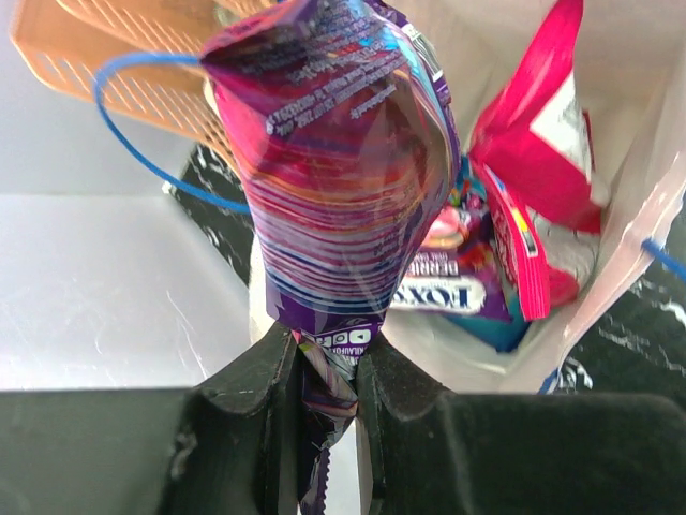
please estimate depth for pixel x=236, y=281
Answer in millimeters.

687 mm

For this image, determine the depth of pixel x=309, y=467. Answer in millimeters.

112 mm

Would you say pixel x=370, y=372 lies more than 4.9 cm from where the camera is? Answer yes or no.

yes

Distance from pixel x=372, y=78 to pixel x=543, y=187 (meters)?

0.213 m

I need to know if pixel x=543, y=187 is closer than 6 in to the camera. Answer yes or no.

no

